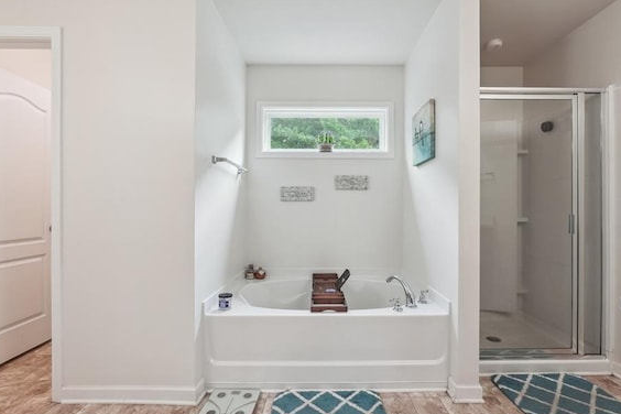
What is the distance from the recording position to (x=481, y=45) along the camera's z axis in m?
2.71

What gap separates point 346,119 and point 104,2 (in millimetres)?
1932

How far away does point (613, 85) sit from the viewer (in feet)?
7.16

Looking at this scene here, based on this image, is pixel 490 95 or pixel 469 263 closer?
pixel 469 263

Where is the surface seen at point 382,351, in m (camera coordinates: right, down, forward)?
(0.43, 0.86, 2.02)

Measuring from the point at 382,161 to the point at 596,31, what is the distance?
171 centimetres

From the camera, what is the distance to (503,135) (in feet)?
7.89

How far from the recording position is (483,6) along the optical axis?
2.23 meters

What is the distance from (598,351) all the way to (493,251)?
89 centimetres

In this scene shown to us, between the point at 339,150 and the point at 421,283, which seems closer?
the point at 421,283

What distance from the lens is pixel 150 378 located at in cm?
191

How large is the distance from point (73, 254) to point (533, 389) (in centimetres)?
271

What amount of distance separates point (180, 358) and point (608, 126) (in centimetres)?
299

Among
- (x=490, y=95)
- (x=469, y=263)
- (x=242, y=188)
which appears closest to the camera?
(x=469, y=263)

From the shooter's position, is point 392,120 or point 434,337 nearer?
point 434,337

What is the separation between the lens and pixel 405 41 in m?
2.62

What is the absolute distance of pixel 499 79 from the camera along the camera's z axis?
3.13 m

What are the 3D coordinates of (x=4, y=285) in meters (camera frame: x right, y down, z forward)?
(-2.06, 0.54, 2.41)

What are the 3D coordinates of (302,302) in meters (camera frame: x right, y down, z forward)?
(-0.06, 0.80, 2.90)

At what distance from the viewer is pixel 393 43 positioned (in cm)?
266

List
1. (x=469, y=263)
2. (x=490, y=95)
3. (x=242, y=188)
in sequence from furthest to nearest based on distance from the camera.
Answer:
(x=242, y=188), (x=490, y=95), (x=469, y=263)

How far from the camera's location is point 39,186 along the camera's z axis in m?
2.70

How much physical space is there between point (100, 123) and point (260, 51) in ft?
4.63
